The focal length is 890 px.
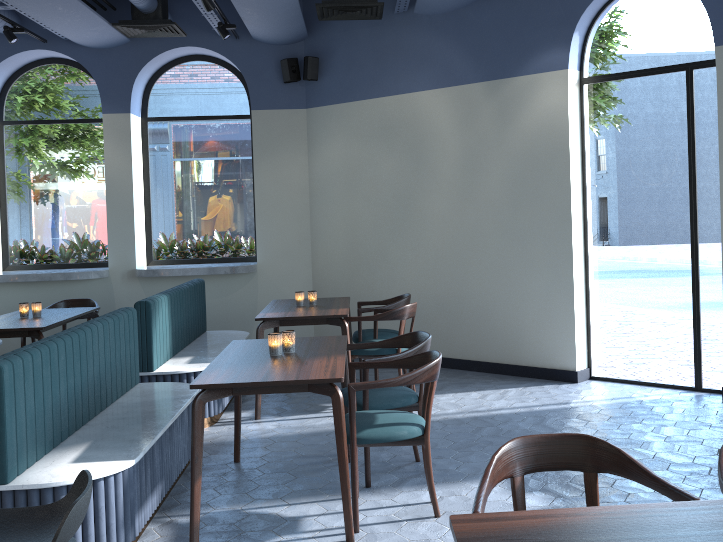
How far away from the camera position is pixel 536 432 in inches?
234

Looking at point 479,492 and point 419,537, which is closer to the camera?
point 479,492

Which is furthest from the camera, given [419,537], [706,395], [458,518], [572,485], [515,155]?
[515,155]

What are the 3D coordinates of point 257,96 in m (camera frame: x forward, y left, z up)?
(9.69, 1.13, 1.91)

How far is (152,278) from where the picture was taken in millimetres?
9805

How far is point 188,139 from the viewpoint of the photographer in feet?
33.5

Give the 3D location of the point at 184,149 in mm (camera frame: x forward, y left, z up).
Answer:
(10219, 2014, 1390)

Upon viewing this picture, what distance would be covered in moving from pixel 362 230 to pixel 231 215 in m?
1.84

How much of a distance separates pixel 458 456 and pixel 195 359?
234 cm

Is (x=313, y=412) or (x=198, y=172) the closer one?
(x=313, y=412)

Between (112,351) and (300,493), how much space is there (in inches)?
55.1

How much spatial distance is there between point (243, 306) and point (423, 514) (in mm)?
5658

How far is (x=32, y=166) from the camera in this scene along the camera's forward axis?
10.2 m

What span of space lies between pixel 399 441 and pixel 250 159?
6385 millimetres

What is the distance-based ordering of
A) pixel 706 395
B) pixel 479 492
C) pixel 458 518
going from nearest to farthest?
pixel 458 518, pixel 479 492, pixel 706 395

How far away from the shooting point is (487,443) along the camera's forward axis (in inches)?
226

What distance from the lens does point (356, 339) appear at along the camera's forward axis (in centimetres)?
757

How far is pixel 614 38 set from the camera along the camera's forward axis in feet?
23.8

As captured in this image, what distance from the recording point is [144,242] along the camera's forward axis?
1021 cm

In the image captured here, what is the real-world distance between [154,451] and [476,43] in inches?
198

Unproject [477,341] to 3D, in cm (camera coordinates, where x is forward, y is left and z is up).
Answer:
(826, -108, -66)

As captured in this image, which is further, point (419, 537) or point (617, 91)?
point (617, 91)

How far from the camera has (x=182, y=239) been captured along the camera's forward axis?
1028 centimetres
